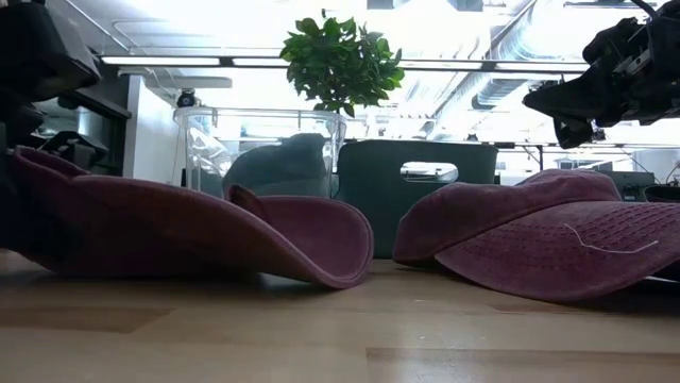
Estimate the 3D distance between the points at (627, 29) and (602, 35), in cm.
2.7
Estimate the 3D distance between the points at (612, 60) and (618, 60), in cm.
0.9
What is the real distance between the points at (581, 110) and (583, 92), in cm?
2.4
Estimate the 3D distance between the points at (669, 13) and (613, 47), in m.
0.074
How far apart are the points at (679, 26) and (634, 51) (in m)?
0.060
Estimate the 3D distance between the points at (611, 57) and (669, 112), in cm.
8.6
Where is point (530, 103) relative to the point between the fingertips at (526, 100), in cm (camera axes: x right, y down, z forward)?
0.2, 0.5, -0.6
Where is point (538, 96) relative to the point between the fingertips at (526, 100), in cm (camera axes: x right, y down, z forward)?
0.9, -0.3, -0.8
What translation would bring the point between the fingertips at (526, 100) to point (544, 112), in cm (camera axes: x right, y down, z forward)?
2.2, 1.4, 0.0
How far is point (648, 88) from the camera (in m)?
0.329
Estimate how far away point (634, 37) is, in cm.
34.2
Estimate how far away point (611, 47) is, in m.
0.398
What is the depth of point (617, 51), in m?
0.392
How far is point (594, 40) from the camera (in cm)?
41.8
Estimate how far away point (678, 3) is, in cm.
38.7
